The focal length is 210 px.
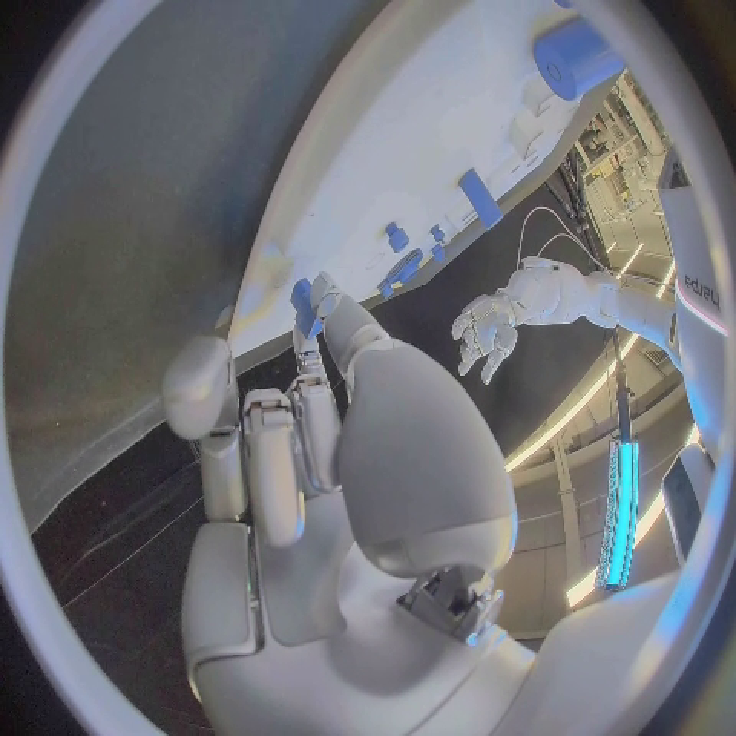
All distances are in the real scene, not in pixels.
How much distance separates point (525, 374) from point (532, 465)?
6.318ft

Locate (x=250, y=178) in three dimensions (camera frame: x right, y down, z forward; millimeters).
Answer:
(-43, -59, 61)

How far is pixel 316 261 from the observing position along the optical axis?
0.419 feet

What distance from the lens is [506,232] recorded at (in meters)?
0.588

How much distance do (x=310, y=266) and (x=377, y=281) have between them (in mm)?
173

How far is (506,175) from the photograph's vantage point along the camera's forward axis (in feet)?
0.593

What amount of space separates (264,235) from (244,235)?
1.0 cm

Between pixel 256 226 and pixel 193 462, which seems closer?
pixel 256 226

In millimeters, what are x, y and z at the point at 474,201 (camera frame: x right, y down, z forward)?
(82, -96, 118)

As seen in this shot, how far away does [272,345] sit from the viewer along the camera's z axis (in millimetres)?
237

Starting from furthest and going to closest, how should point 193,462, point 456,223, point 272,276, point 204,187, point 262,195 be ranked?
1. point 193,462
2. point 456,223
3. point 272,276
4. point 262,195
5. point 204,187

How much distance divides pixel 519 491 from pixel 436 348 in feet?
7.762

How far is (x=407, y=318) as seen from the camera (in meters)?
0.989

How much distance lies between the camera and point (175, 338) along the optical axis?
94mm

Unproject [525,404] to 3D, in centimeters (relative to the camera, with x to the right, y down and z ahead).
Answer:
(101.4, 18.2, 103.2)

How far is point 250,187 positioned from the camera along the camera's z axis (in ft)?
0.210

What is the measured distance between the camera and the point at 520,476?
2.053 metres

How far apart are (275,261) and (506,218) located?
0.839 m

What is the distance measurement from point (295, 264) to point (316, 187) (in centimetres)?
5.5

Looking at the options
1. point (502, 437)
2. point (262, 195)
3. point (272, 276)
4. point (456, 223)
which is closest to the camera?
point (262, 195)

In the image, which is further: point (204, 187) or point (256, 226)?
point (256, 226)

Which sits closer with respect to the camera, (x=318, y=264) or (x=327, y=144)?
(x=327, y=144)

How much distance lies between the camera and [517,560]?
176.1 cm
